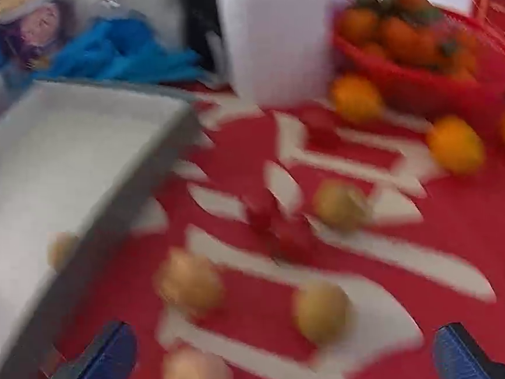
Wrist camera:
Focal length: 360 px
1. Planning a pinch grasp: is the tan round fruit located at (320, 304) narrower than the 40 mm finger gap?
Yes.
2. Which one is more distant from the lens: the paper roll located at (275, 14) or the tan round fruit located at (320, 304)? Answer in a sentence.
Of the paper roll located at (275, 14) and the tan round fruit located at (320, 304), the more remote from the camera is the paper roll.
